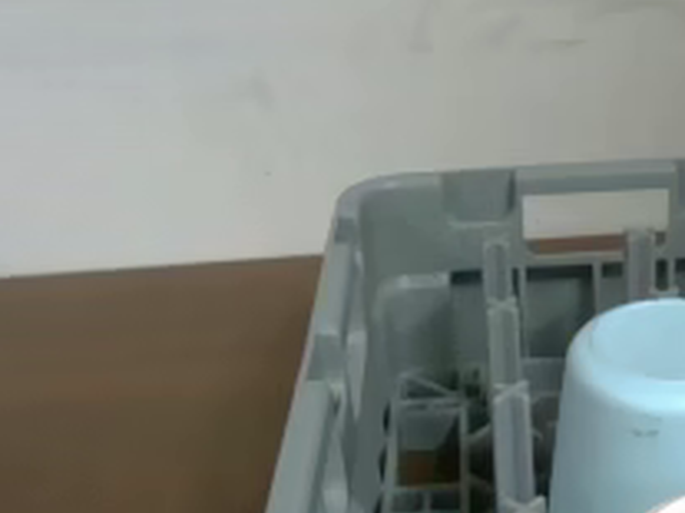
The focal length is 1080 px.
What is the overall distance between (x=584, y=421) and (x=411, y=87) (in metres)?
0.355

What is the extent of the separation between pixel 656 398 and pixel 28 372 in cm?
36.8

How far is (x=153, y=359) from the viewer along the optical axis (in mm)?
544

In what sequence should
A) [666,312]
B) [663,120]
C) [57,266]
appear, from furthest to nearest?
[57,266], [663,120], [666,312]

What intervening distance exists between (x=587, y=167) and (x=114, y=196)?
0.301m

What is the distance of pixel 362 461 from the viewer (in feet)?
1.118

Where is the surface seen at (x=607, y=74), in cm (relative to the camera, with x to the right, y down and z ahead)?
(14.8, -10.1, 58.9)

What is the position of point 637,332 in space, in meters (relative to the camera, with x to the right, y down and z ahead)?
(0.080, 0.020, 0.282)

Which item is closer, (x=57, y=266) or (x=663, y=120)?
(x=663, y=120)

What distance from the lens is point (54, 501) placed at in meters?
0.444

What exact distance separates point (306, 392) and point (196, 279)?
0.340 metres

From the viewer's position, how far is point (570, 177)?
0.430 metres

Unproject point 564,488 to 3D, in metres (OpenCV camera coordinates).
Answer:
(0.060, 0.063, 0.282)

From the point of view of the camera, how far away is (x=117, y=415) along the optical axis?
501 mm

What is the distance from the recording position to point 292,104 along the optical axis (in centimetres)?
60.7

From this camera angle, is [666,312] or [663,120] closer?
[666,312]

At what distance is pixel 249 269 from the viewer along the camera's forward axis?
632 mm

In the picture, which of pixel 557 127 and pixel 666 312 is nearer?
pixel 666 312

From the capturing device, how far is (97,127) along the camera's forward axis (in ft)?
2.030

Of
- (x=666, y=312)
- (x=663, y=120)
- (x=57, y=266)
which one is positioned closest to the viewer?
(x=666, y=312)

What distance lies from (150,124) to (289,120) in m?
0.074

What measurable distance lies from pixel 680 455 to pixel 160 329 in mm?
363

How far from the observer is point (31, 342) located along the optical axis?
1.895 feet
